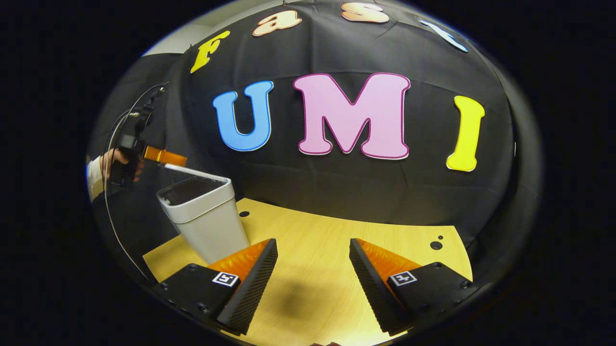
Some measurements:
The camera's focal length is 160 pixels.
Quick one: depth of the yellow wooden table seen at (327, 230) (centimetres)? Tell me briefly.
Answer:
About 54.7 cm.
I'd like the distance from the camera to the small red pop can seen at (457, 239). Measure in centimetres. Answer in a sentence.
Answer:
The camera can't see the small red pop can from here.
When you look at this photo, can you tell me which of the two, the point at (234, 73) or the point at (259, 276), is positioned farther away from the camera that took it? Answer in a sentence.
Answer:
My answer is the point at (234, 73).
